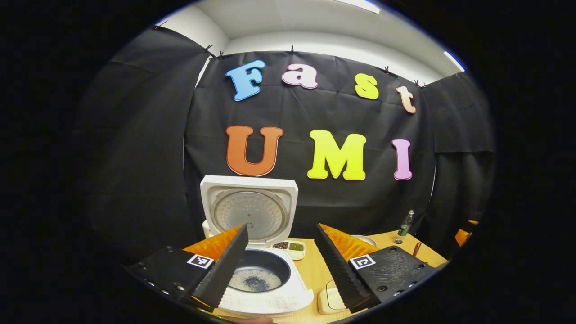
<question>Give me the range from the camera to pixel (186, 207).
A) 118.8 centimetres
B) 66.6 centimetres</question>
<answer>B) 66.6 centimetres</answer>
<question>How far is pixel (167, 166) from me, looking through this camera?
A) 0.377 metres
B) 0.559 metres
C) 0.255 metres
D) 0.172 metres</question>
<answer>B) 0.559 metres</answer>
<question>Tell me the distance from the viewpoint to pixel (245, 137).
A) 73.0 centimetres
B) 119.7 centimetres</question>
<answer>A) 73.0 centimetres</answer>
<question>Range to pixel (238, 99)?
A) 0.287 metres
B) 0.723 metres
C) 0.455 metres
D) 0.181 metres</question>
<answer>B) 0.723 metres</answer>
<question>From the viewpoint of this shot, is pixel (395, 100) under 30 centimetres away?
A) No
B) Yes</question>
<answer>A) No</answer>
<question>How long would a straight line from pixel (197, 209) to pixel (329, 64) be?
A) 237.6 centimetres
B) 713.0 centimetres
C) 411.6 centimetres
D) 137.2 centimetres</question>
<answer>D) 137.2 centimetres</answer>
